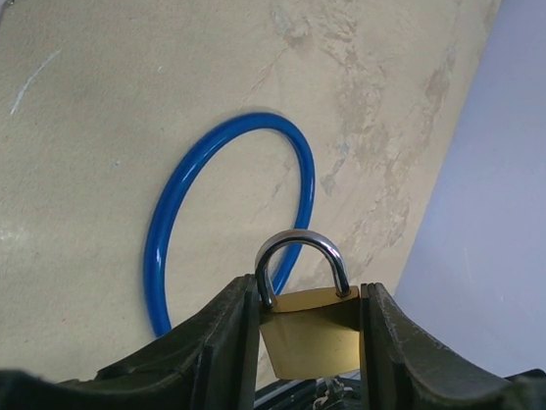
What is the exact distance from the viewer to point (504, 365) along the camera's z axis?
0.658 m

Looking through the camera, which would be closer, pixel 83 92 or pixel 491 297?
pixel 83 92

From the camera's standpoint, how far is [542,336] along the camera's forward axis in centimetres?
62.4

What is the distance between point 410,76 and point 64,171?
1.316 ft

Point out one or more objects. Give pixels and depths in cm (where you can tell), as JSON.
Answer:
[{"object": "silver shackle", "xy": [300, 255]}, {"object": "small brass padlock", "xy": [312, 332], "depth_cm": 14.2}]

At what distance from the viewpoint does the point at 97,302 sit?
27.5cm

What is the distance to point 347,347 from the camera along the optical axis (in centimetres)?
14.5

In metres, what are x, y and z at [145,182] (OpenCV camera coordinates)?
(-0.076, -0.013, 0.270)

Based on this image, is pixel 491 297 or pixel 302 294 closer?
pixel 302 294

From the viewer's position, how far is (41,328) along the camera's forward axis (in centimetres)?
25.3

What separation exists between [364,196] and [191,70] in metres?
0.298

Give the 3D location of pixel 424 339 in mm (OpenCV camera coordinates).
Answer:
(33, 29, 86)

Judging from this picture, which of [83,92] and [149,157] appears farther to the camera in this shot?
[149,157]

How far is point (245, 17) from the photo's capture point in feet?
0.927

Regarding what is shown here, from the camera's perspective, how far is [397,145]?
53.1 centimetres

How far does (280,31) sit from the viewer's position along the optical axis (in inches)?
12.25

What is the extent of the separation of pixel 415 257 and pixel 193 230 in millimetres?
566

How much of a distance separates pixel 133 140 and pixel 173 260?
94 mm
